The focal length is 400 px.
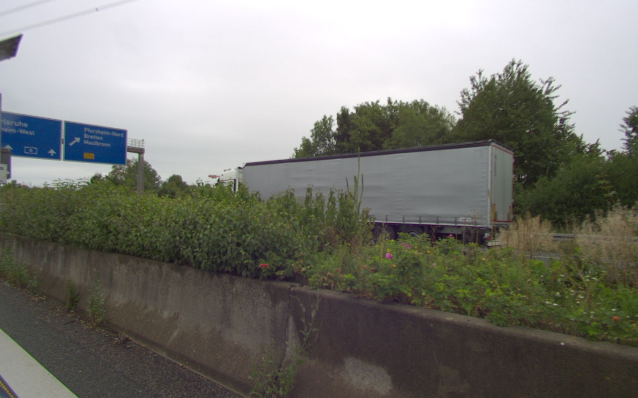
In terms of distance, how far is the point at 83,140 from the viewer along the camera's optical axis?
147ft

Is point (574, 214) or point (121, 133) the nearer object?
point (574, 214)

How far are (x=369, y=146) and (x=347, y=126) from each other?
5.59m

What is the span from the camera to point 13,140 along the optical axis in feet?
131

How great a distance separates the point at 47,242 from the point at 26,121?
4289cm

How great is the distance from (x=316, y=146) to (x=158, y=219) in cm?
3786

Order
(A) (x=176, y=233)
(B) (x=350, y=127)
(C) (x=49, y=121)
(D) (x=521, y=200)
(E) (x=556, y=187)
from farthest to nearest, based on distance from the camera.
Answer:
(C) (x=49, y=121), (B) (x=350, y=127), (E) (x=556, y=187), (D) (x=521, y=200), (A) (x=176, y=233)

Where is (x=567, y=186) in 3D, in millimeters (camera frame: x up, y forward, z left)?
(609, 20005, -12286)

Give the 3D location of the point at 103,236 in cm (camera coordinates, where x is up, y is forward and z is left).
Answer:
(-47, 520, 277)

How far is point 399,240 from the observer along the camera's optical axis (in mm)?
3724

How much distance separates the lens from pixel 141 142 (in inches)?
1970

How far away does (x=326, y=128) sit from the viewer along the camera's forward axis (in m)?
42.1

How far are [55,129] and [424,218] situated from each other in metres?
43.0

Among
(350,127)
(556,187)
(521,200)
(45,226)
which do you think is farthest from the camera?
(350,127)

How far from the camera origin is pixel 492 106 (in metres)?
28.0

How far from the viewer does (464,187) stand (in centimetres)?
1441

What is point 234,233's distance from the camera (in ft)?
12.8

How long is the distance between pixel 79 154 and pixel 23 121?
5791 millimetres

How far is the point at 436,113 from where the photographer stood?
45.5 meters

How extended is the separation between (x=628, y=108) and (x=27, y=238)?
3155 cm

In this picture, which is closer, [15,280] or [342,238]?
[342,238]

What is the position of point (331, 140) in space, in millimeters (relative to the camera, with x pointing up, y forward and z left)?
(6004, 42539, -1300)

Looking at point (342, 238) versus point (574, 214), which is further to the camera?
point (574, 214)
